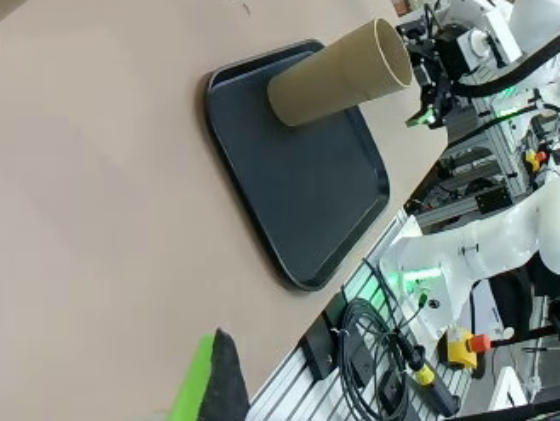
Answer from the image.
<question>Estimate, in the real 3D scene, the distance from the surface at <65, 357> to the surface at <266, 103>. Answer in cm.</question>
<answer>40.3 cm.</answer>
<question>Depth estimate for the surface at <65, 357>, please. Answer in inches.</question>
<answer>16.4 in.</answer>
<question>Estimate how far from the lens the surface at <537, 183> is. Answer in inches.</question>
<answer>101.3 in.</answer>
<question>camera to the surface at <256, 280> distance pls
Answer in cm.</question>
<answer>61.6 cm.</answer>
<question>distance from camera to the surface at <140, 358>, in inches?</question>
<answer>18.6 in.</answer>
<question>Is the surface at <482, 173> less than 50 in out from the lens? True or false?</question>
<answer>False.</answer>
